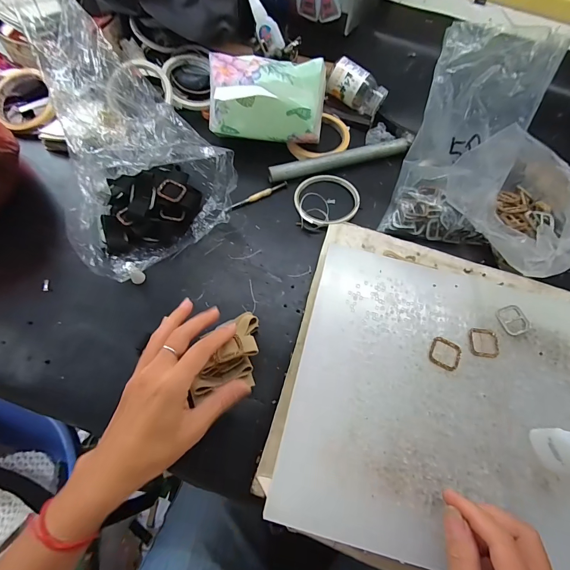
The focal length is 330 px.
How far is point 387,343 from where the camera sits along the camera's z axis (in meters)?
0.314

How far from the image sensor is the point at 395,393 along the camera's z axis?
0.295 metres

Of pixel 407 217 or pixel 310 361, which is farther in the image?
pixel 407 217

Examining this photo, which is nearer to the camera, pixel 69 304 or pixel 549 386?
pixel 549 386

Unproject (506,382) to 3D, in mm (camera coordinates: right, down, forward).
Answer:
(206, 90, 304)

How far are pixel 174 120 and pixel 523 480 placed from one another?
0.468 m

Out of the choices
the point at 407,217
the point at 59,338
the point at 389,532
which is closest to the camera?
the point at 389,532

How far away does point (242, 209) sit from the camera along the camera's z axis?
16.85 inches

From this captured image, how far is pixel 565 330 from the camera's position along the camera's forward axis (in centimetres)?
33.1

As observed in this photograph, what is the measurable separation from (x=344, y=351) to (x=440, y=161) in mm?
254

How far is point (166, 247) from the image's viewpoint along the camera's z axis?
1.239 feet

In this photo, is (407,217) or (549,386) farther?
(407,217)

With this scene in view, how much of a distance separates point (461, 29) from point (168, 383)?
0.427 m

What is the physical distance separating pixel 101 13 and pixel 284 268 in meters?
0.481

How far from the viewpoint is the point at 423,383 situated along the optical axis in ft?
0.985

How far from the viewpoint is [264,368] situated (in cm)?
34.4

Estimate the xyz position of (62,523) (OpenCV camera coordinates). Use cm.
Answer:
(-15.1, 16.2, 22.2)

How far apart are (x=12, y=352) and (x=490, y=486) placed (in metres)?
0.459

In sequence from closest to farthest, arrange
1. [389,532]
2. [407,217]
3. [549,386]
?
[389,532]
[549,386]
[407,217]

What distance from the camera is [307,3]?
0.462m

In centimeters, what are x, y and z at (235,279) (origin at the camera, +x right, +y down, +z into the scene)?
(-5.9, -0.7, 38.5)

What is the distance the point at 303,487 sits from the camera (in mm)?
261

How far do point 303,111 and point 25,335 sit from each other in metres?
0.402
